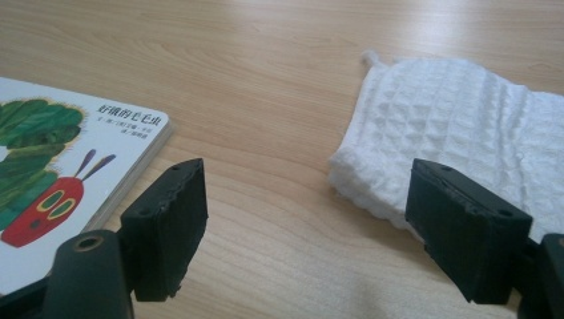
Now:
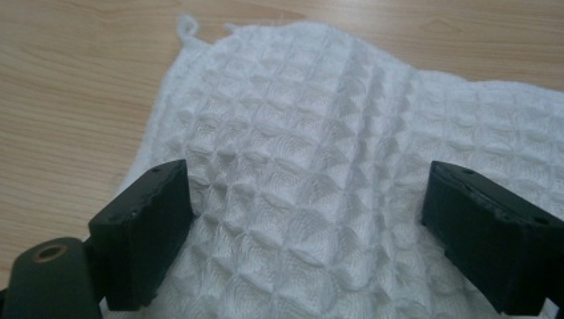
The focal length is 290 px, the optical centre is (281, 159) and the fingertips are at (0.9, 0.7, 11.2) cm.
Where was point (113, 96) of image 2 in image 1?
[327, 89]
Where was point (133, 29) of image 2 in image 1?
[331, 57]
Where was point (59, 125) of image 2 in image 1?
[300, 100]
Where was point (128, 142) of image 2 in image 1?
[342, 112]
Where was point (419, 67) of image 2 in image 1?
[531, 89]
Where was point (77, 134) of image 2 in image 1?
[311, 105]
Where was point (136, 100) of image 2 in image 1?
[341, 92]
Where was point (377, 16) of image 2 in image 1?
[494, 59]
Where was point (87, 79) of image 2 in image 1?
[309, 79]
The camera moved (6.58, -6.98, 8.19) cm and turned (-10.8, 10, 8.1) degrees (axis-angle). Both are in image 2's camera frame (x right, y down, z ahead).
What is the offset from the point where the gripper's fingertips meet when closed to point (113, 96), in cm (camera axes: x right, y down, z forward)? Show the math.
Match in image 1: (327, 89)
Lens distortion: small
Without the rotation = (327, 89) rotated by (10.8, -10, -8.1) degrees = (262, 26)
Shift in x = 262 - 113 = 149 px
Pixels from centre = 262 - 281 = -19 px
Depth = (focal length * move right - pixels from centre * move ahead) / shift = (290 * 6.58 - (-19) * 8.19) / 149 = (1908.2 - (-155.61)) / 149 = 2063.81 / 149 = 13.9 cm
Right of the camera = (x - centre x) * depth / focal length = (113 - 281) * 13.9 / 290 = -8.1 cm
Down from the camera = (y - centre y) * depth / focal length = (96 - 159) * 13.9 / 290 = -3.0 cm
Offset = (right, down, depth) - fingertips = (-8.1, -3.0, 13.9) - (0.9, 0.7, 11.2) = (-9.0, -3.7, 2.7) cm
Is that point where the fingertips would close? no
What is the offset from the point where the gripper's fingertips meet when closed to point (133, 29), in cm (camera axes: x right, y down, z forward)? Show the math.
Match in image 1: (331, 57)
Lens distortion: small
Without the rotation = (331, 57) rotated by (10.8, -10, -8.1) degrees = (262, -11)
Shift in x = 262 - 133 = 129 px
Pixels from centre = 262 - 281 = -19 px
Depth = (focal length * move right - pixels from centre * move ahead) / shift = (290 * 6.58 - (-19) * 8.19) / 129 = (1908.2 - (-155.61)) / 129 = 2063.81 / 129 = 16.0 cm
Right of the camera = (x - centre x) * depth / focal length = (133 - 281) * 16.0 / 290 = -8.2 cm
Down from the camera = (y - centre y) * depth / focal length = (29 - 159) * 16.0 / 290 = -7.2 cm
Offset = (right, down, depth) - fingertips = (-8.2, -7.2, 16.0) - (0.9, 0.7, 11.2) = (-9.1, -7.9, 4.8) cm
Is that point where the fingertips would close? no
